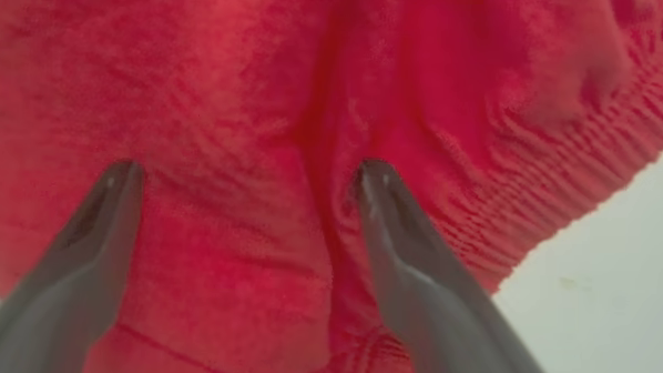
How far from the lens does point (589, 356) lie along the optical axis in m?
0.611

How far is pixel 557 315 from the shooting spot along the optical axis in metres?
0.619

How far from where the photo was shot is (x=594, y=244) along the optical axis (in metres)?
0.556

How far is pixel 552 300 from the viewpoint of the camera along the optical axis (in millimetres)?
615

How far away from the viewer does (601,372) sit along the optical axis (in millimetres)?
608

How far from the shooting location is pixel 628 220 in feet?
1.719

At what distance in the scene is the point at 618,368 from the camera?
0.593 metres
